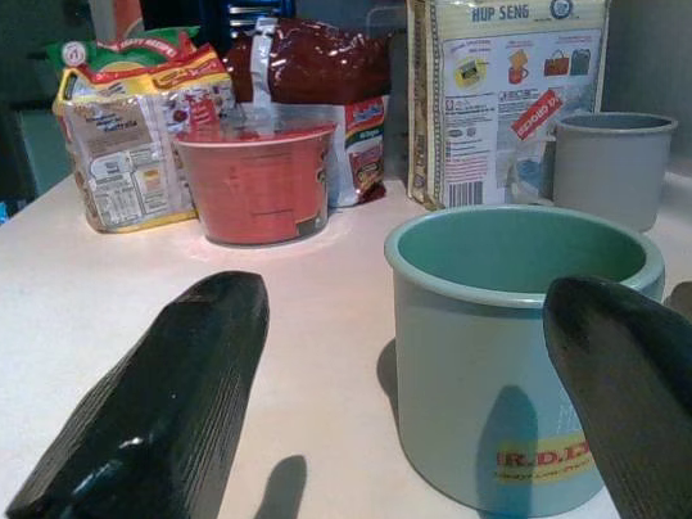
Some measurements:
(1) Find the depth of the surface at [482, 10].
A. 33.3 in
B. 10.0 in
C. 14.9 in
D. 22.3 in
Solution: C.
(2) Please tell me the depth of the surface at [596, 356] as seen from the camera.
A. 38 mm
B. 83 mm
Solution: B.
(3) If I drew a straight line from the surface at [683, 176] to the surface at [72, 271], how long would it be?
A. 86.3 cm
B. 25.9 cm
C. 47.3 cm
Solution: C.
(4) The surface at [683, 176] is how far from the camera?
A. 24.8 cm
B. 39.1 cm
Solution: B.
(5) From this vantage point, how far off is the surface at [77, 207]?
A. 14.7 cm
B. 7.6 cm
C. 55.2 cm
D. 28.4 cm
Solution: C.
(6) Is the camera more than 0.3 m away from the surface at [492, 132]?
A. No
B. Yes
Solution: B.
